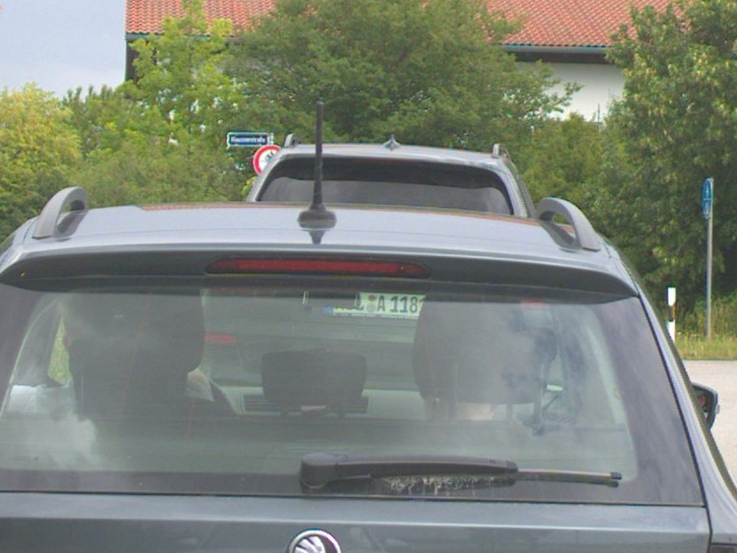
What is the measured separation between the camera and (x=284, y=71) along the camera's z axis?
59139 millimetres

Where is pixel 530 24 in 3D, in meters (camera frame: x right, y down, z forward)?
(3.18, -4.90, 59.66)

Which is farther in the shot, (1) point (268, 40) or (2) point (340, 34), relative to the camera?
(1) point (268, 40)

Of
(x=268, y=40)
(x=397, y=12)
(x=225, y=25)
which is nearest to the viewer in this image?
(x=397, y=12)

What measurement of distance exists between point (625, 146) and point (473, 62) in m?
3.40

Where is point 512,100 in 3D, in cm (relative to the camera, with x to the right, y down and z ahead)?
(274, -333, 5799)

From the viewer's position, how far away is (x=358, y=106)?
195ft

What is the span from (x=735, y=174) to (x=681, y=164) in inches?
45.5

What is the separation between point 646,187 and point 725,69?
4625mm

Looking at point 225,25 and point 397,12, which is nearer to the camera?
point 397,12

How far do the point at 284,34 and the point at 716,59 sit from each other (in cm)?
1137

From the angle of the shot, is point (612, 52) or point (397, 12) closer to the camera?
point (397, 12)

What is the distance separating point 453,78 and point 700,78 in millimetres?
6855

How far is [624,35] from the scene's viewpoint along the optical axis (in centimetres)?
6824

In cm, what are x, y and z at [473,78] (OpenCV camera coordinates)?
(202, -380, 5873)

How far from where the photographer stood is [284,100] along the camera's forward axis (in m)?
58.0

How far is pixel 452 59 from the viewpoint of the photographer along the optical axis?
189 ft

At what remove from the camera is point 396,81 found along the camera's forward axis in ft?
190

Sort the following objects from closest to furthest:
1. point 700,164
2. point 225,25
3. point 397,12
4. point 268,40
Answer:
point 700,164
point 397,12
point 225,25
point 268,40

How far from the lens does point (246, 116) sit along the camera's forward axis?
2436 inches

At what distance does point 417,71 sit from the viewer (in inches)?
2294

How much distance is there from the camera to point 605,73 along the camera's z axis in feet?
225

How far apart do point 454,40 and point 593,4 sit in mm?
14036
